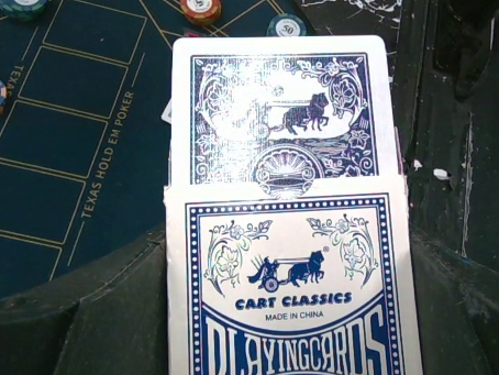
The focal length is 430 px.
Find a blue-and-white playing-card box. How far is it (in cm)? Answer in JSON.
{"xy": [296, 339], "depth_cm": 10.7}
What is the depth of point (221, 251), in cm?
11.1
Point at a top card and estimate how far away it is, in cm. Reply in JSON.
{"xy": [280, 114], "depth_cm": 12.2}
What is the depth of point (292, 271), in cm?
11.1
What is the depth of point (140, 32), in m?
0.45
